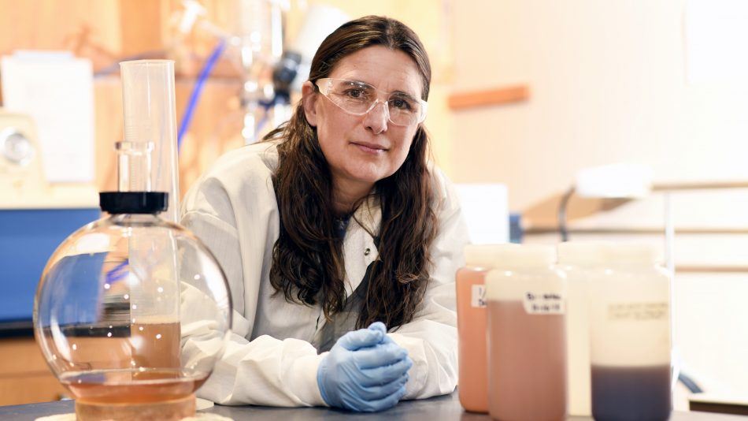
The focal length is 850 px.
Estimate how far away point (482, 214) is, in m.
2.98
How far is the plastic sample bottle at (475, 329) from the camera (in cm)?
99.5
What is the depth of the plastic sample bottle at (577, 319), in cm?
91.3
